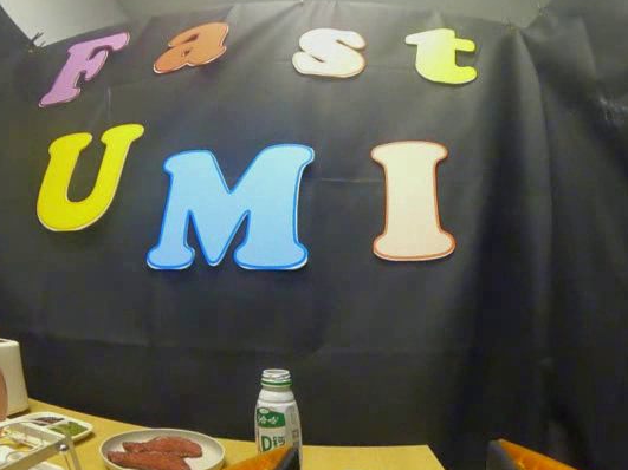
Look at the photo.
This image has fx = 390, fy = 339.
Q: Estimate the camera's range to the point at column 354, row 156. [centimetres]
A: About 81.7 cm
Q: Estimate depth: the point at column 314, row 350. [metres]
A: About 0.699 m
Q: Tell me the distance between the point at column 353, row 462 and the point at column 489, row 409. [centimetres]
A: About 30.7 cm
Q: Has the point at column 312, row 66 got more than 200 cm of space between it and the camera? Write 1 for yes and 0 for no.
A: 0
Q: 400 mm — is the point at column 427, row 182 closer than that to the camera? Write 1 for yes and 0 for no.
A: 0
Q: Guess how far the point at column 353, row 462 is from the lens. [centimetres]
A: About 51.0 cm
